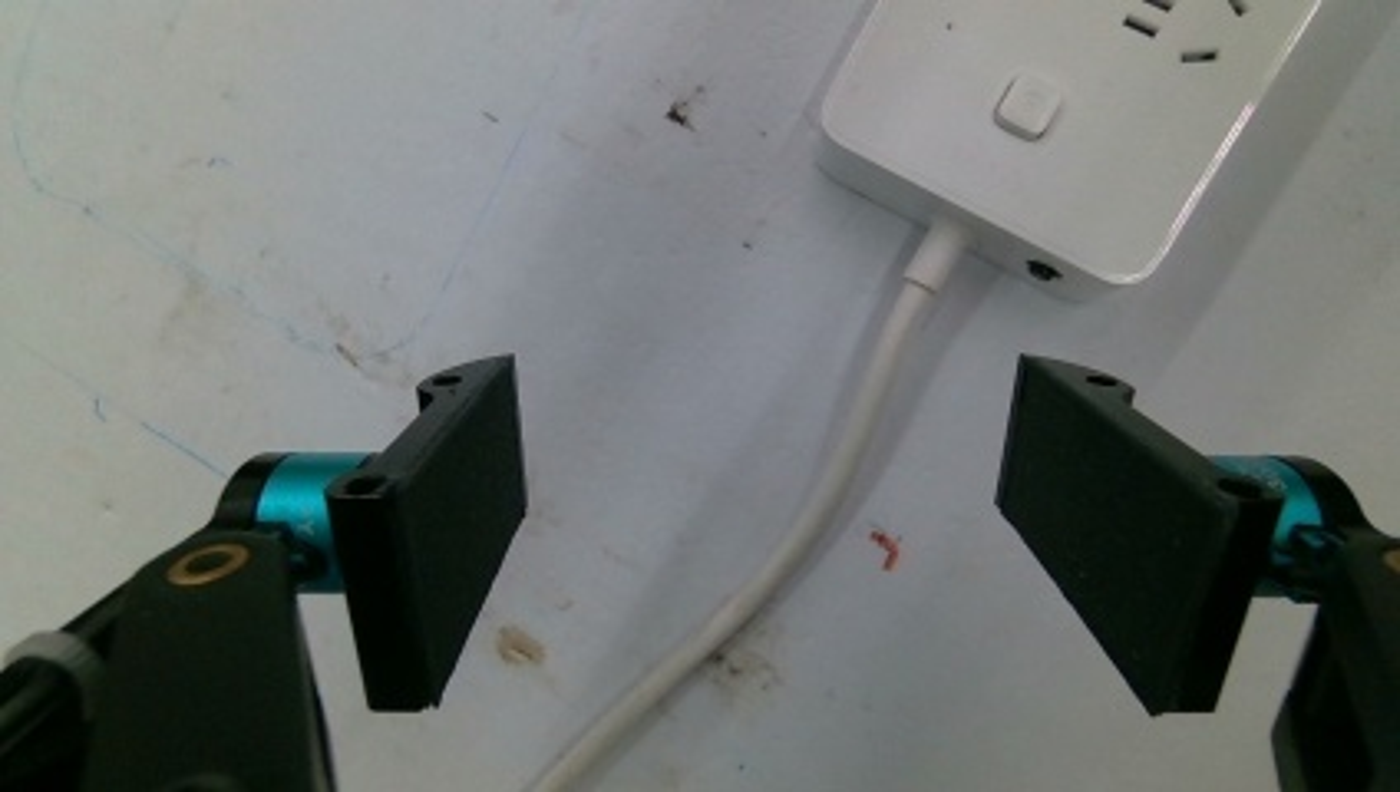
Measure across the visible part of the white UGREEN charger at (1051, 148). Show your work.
True span ≈ 12.4 cm
Opposite edges: (827, 148), (1305, 148)
Apparent span = 1305 - 827 = 478 px
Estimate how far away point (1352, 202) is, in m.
0.180
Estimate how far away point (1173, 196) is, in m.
0.160
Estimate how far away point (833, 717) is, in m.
0.203
